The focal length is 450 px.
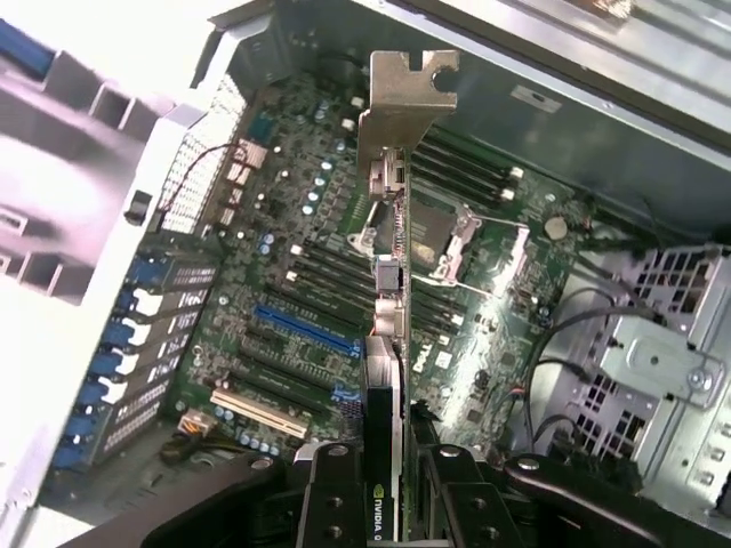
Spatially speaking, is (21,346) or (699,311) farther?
(21,346)

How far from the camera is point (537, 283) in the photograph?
397mm

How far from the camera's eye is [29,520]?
0.807 feet

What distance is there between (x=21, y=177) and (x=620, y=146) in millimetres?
483

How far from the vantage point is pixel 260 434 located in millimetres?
393

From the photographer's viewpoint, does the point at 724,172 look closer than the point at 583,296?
Yes

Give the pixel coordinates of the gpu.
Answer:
(387, 285)

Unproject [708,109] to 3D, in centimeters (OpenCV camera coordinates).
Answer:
(31.9, -15.8, 41.2)

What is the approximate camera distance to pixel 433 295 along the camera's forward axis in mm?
394

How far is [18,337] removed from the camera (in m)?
0.406

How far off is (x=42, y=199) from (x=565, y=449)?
0.490 m

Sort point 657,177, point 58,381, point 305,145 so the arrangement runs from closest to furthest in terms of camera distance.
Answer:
1. point 58,381
2. point 657,177
3. point 305,145

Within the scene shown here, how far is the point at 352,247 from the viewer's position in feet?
1.286

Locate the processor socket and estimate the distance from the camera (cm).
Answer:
(439,233), 39.2 cm

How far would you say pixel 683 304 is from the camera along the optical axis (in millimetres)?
340

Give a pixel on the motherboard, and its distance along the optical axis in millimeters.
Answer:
(286,262), 391 millimeters

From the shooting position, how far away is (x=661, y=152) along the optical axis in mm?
262

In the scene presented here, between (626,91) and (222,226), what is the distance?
12.03 inches

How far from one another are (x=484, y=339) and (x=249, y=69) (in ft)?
0.935

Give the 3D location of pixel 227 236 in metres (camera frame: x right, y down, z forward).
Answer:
(-0.118, -0.037, 0.389)
